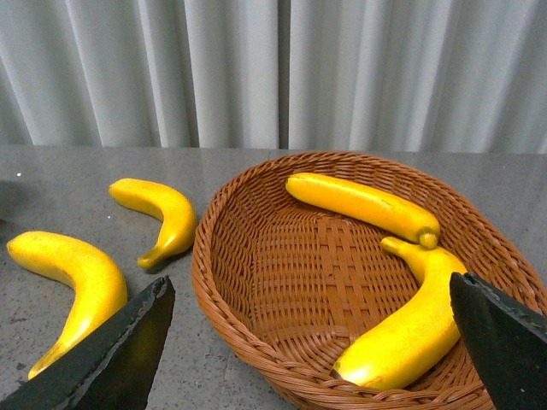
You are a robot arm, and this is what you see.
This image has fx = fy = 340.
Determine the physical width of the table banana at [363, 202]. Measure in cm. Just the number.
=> 3.9
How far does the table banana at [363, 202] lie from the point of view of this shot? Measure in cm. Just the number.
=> 38.3
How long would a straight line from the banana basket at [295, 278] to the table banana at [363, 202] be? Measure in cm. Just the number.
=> 12.4
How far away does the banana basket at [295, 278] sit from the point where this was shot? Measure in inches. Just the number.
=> 12.7
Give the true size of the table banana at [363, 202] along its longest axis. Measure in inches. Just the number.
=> 7.1
